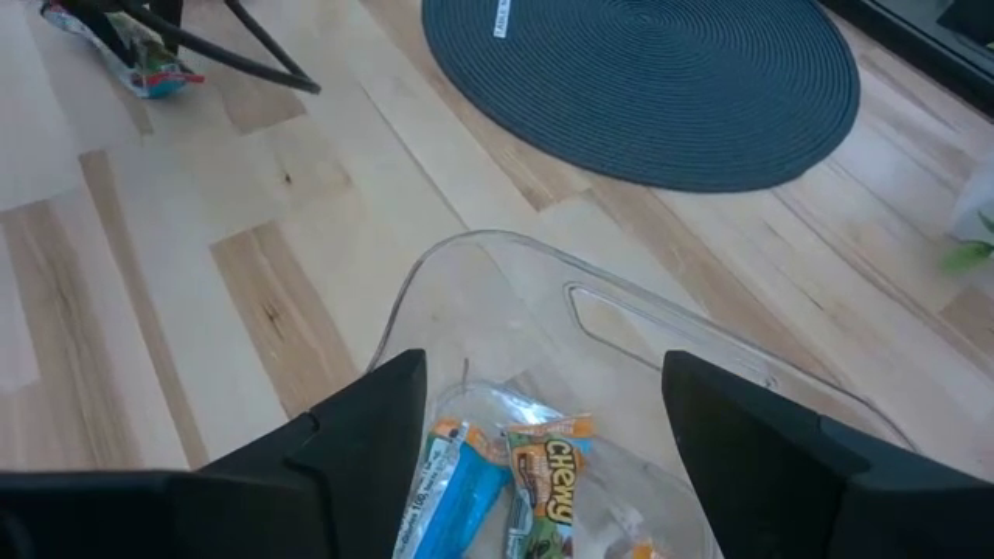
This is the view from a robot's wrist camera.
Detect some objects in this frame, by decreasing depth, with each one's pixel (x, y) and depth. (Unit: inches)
round dark placemat: [688, 95]; 15.5 in
green plant: [968, 255]; 13.3 in
clear plastic bin: [511, 328]; 10.9 in
snack wrapper: [545, 460]; 8.5 in
snack wrapper: [463, 474]; 8.3 in

